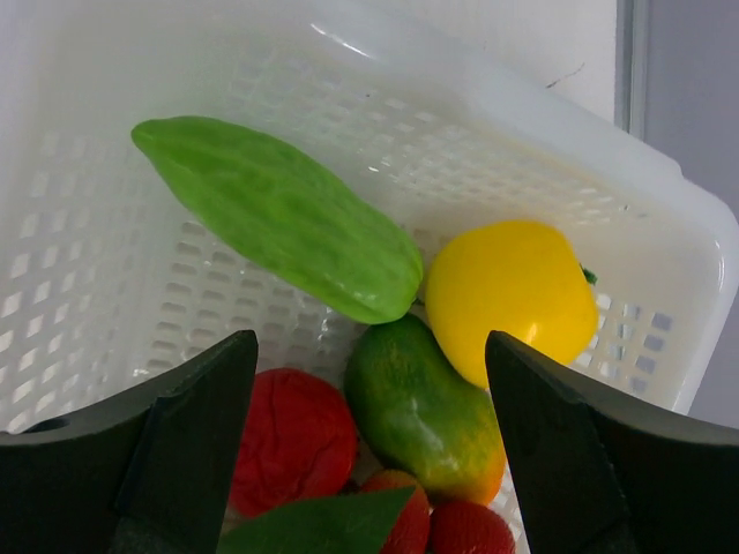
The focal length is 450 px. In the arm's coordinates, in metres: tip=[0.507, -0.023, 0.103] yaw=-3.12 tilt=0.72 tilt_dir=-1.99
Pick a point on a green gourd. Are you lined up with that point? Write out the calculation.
Green gourd: at (262, 195)
Spot straight below the gripper: (332, 305)
Error right in the picture ≈ -0.027 m
Error up in the picture ≈ 0.046 m
Picture right, in the arm's axes = (cos(yaw), sin(yaw)) = (cos(-3.12), sin(-3.12)) = (-1.000, -0.022)
Picture up, in the arm's axes = (-sin(yaw), cos(yaw)) = (0.022, -1.000)
Move = error right × picture right + error up × picture up = -0.027 × (-1.000, -0.022) + 0.046 × (0.022, -1.000) = (0.028, -0.045) m
Target = tip + move = (0.507, -0.023) + (0.028, -0.045) = (0.535, -0.068) m
Length of the move = √(0.028² + (-0.045)²) = 0.053 m
Lined up (within 0.02 m)? 0.053 ≥ 0.02, so no
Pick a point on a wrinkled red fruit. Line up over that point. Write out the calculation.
Wrinkled red fruit: at (298, 439)
Spot straight below the gripper: (332, 305)
Error right in the picture ≈ -0.019 m
Error up in the picture ≈ -0.053 m
Picture right, in the arm's axes = (cos(yaw), sin(yaw)) = (cos(-3.12), sin(-3.12)) = (-1.000, -0.022)
Picture up, in the arm's axes = (-sin(yaw), cos(yaw)) = (0.022, -1.000)
Move = error right × picture right + error up × picture up = -0.019 × (-1.000, -0.022) + (-0.053) × (0.022, -1.000) = (0.018, 0.053) m
Target = tip + move = (0.507, -0.023) + (0.018, 0.053) = (0.525, 0.030) m
Length of the move = √(0.018² + 0.053²) = 0.056 m
Lined up to begin with (within 0.02 m)? 0.056 ≥ 0.02, so no
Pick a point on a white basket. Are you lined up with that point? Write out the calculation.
White basket: at (119, 287)
Spot straight below the gripper: (332, 305)
Error right in the picture ≈ -0.082 m
Error up in the picture ≈ 0.010 m
Picture right, in the arm's axes = (cos(yaw), sin(yaw)) = (cos(-3.12), sin(-3.12)) = (-1.000, -0.022)
Picture up, in the arm's axes = (-sin(yaw), cos(yaw)) = (0.022, -1.000)
Move = error right × picture right + error up × picture up = -0.082 × (-1.000, -0.022) + 0.010 × (0.022, -1.000) = (0.082, -0.008) m
Target = tip + move = (0.507, -0.023) + (0.082, -0.008) = (0.589, -0.031) m
Length of the move = √(0.082² + (-0.008)²) = 0.082 m
Lined up (within 0.02 m)? 0.082 ≥ 0.02, so no
